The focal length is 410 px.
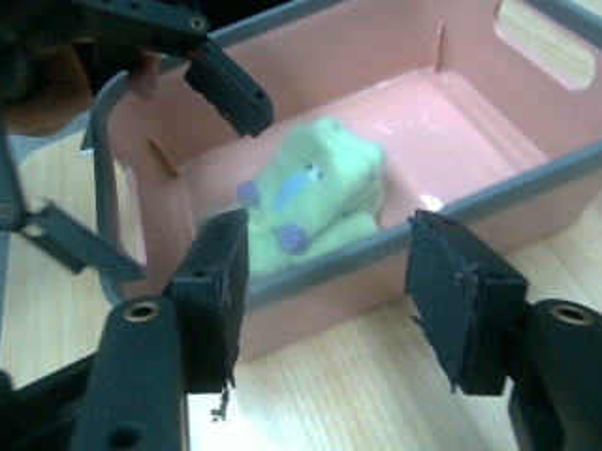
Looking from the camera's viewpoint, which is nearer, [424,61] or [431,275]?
[431,275]

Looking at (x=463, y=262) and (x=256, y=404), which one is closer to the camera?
(x=463, y=262)

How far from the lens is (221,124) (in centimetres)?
31.2

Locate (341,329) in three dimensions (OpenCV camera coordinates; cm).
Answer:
(2.3, 5.9, 23.1)

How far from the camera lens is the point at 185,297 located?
71mm

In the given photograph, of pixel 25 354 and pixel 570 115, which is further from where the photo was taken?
pixel 25 354

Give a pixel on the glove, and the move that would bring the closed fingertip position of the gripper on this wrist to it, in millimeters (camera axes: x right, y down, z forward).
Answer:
(315, 192), offset (2, -27, 113)

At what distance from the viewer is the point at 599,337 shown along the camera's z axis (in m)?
0.06

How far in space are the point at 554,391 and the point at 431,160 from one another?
239mm

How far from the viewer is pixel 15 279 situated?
29.3 centimetres

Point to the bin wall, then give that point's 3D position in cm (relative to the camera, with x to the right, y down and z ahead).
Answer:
[491,202], at (7.5, -0.9, 16.3)

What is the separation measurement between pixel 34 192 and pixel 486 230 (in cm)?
34.8

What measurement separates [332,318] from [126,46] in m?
0.16

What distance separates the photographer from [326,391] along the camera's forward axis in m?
0.21

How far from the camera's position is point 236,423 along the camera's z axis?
0.699ft

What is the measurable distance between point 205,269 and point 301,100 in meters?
0.27

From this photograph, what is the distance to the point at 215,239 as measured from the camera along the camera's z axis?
0.09 metres

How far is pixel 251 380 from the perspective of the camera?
225 mm

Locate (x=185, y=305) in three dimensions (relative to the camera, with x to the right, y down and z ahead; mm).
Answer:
(-21, 14, 72)
